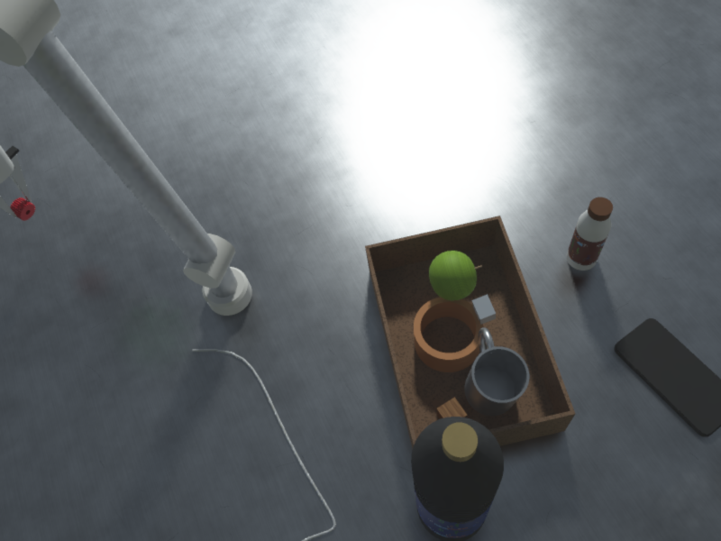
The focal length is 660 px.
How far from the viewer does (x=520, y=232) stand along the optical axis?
101.4 cm

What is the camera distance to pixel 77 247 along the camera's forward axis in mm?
1083

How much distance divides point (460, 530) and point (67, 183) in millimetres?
879

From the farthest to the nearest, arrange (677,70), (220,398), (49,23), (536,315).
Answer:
(677,70)
(220,398)
(536,315)
(49,23)

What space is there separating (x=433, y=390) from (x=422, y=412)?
3.4 centimetres

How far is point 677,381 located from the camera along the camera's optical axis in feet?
2.85

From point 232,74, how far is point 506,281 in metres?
0.66

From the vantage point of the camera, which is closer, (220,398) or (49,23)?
(49,23)

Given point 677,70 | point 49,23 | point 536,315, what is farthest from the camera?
point 677,70

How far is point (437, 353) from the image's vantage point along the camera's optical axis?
87.6cm

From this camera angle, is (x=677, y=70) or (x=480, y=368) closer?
(x=480, y=368)

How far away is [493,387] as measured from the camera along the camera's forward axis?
87.5cm

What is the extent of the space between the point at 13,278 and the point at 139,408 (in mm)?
335

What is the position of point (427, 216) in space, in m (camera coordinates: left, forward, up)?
(-0.107, 1.045, 0.086)

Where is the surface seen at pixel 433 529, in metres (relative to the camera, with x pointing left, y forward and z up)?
(-0.086, 0.763, -0.302)

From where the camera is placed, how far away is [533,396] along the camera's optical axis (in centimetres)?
88.3

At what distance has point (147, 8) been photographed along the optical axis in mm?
1368

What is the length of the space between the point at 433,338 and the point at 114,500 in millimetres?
485

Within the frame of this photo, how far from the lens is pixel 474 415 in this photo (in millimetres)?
879

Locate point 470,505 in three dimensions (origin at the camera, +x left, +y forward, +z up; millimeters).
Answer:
(-102, 603, -216)

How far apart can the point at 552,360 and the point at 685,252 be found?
1.014 feet

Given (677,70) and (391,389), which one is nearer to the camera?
(391,389)

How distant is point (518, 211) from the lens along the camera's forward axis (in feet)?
3.39
